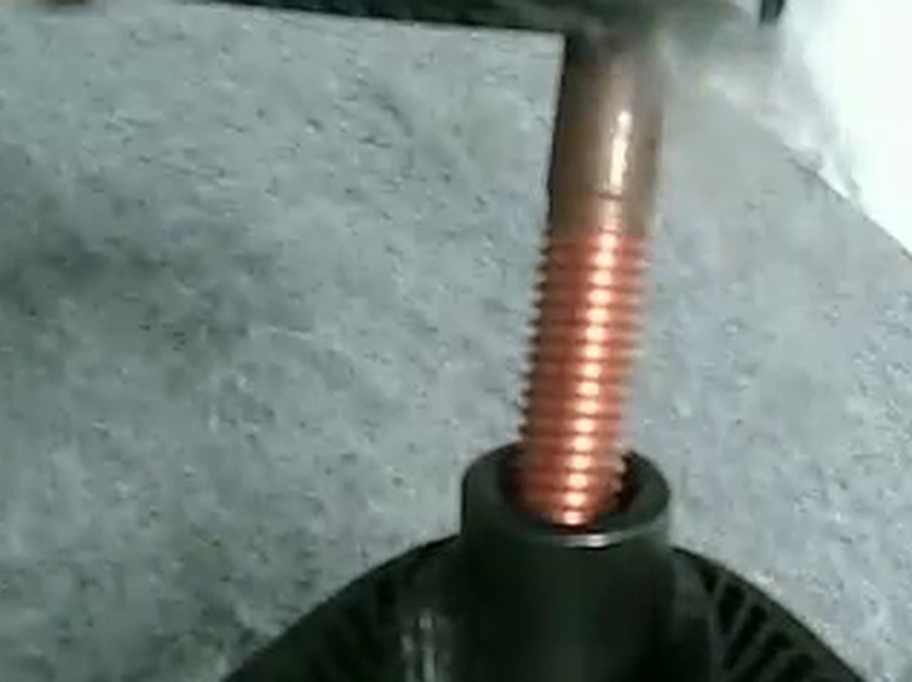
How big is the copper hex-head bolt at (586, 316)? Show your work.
True size ≈ 4.0 cm
Edge pixels: (562, 525), (618, 39)
Size in pixels = √((618 - 562)² + (525 - 39)²) = 489 px
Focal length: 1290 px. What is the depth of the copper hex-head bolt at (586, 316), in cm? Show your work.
Depth = focal length · true size / size in pixels = 1290 · 4.0 / 489 = 10.6 cm
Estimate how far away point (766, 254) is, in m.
0.418
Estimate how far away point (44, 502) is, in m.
0.205
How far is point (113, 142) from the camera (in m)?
0.285
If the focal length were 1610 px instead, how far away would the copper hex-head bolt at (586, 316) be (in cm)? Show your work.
Depth = focal length · true size / size in pixels = 1610 · 4.0 / 489 = 13.2 cm
